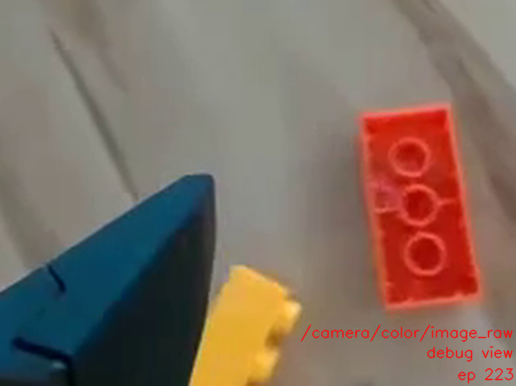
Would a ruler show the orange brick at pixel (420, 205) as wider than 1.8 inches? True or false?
False

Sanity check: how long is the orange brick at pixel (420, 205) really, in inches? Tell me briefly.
Approximately 2.5 inches.

